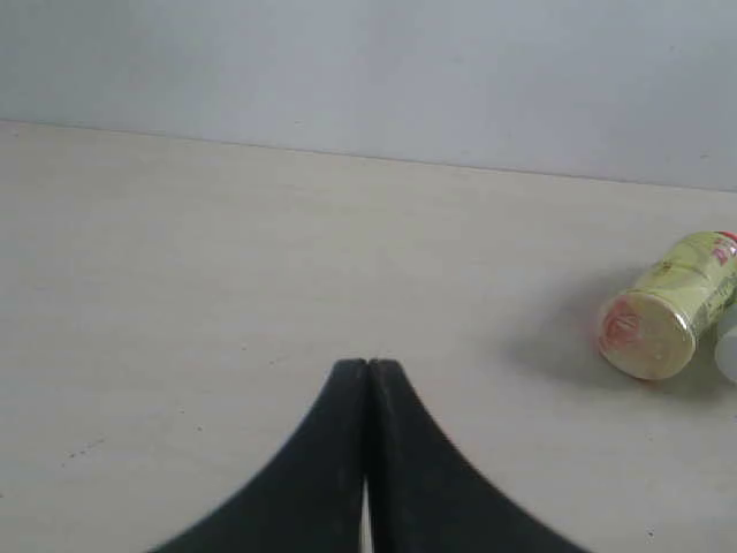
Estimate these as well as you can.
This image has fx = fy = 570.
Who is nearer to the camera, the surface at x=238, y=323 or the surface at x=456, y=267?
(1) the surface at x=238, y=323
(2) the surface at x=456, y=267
(1) the surface at x=238, y=323
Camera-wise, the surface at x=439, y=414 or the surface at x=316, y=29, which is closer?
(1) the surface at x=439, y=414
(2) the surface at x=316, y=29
(1) the surface at x=439, y=414
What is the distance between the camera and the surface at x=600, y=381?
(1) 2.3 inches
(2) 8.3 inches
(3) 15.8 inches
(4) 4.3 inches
(3) 15.8 inches
